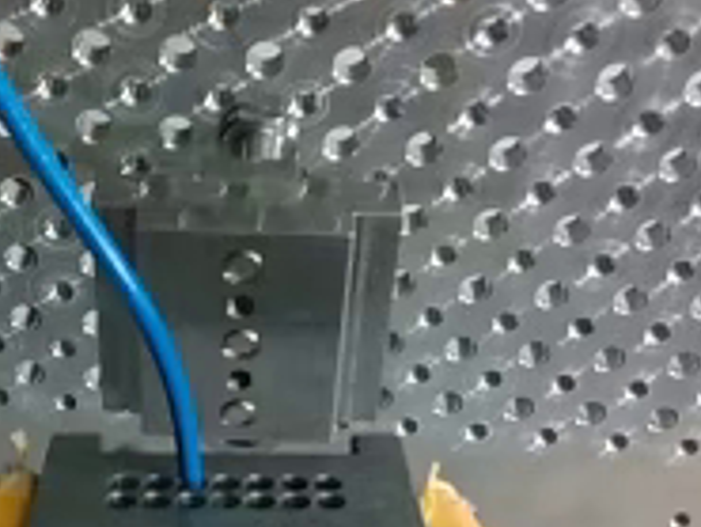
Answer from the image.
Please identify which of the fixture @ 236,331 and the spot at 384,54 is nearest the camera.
the fixture @ 236,331
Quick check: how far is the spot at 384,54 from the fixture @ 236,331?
154 mm
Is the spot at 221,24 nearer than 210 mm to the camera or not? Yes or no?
no
